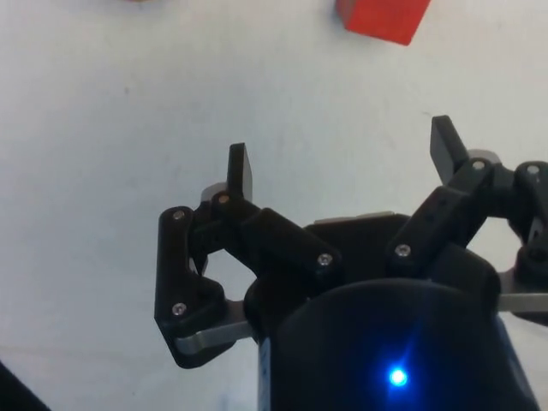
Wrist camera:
- Which is nearest the camera out of the spot at pixel (46,218) and the spot located at (382,18)? Answer in a sentence.
- The spot located at (382,18) is closer.
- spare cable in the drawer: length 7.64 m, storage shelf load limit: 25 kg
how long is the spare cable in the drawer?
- the spare cable is 7.64 m long.
- Report the depth value at the spot at pixel (408,114). Answer in a sentence.
- I'd estimate 0.461 m.
- The spot at pixel (525,119) — depth? Tell me briefly.
- Approximately 0.474 m.
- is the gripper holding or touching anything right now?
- no, its fingers are open with nothing between them.
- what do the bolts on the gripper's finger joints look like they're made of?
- they look like they're made of metal.
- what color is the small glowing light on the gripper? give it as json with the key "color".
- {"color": "blue"}
- What distance is there between the spot at pixel (31,186) and the spot located at (382,18)? Tell me briefly.
- 0.339 m or so.
